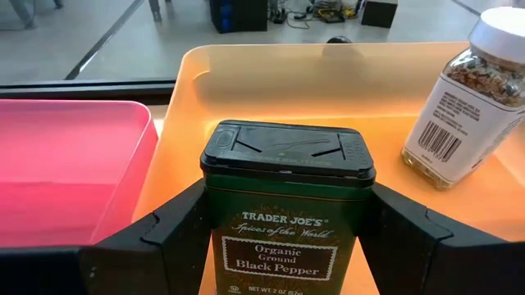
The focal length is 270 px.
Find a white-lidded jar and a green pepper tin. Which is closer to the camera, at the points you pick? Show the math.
White-lidded jar: pixel (472, 113), depth: about 15.2 cm
Green pepper tin: pixel (290, 172), depth: about 8.1 cm
Compare the depths: 8.1 < 15.2
Answer: green pepper tin
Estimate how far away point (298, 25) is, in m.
2.623
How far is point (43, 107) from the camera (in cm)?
15.8
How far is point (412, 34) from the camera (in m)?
2.518
